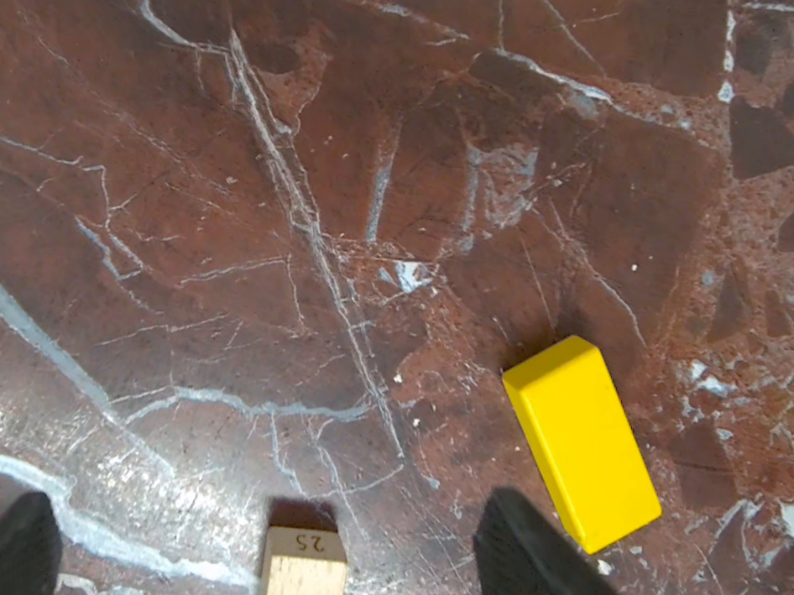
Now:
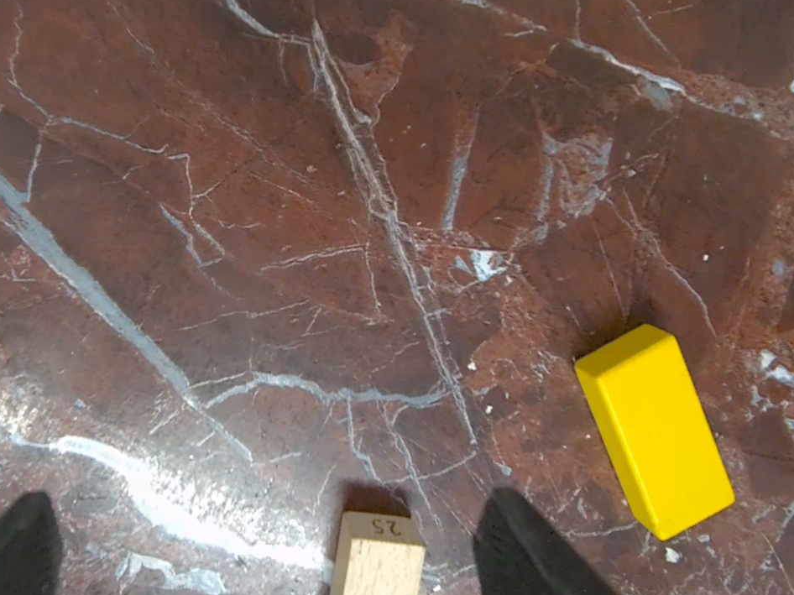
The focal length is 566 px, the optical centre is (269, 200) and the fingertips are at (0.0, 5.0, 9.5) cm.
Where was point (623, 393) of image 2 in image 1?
[546, 405]
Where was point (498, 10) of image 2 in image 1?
[420, 18]
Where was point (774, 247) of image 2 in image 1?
[703, 256]
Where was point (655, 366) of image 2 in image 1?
[579, 378]
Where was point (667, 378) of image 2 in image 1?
[591, 390]
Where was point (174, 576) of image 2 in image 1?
out of view
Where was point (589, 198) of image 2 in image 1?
[515, 208]
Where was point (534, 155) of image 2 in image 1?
[458, 165]
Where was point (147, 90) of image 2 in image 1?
[60, 100]
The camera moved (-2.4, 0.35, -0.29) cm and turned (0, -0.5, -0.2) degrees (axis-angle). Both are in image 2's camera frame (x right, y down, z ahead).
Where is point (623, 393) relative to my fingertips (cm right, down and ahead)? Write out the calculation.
Match in image 1: (546, 405)
Lens distortion: small
With the camera's turn undone = (546, 405) rotated by (0, 0.5, 0.2) degrees = (551, 407)
Shift in x = 551 - 623 = -72 px
Pixels from centre = 551 - 269 = 282 px
Depth = (focal length * move right - pixels from centre * move ahead) / shift = (566 * (-2.4) - 282 * (-0.29)) / (-72) = (-1358.4 - (-81.78)) / (-72) = -1276.62 / (-72) = 17.7 cm
Right of the camera: about 11.0 cm
Down from the camera: about 5.7 cm
Offset = (right, down, depth) - fingertips = (11.0, 5.7, 17.7) - (0.0, 5.0, 9.5) = (11.0, 0.7, 8.2) cm
Between the fingers? no
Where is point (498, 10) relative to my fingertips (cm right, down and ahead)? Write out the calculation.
Match in image 1: (420, 18)
Lens distortion: small
With the camera's turn undone = (420, 18) rotated by (0, 0.5, 0.2) degrees = (426, 18)
Shift in x = 426 - 498 = -72 px
Pixels from centre = 426 - 269 = 157 px
Depth = (focal length * move right - pixels from centre * move ahead) / shift = (566 * (-2.4) - 157 * (-0.29)) / (-72) = (-1358.4 - (-45.53)) / (-72) = -1312.87 / (-72) = 18.2 cm
Right of the camera: about 7.4 cm
Down from the camera: about -5.7 cm
Offset = (right, down, depth) - fingertips = (7.4, -5.7, 18.2) - (0.0, 5.0, 9.5) = (7.4, -10.7, 8.7) cm
Between the fingers? no
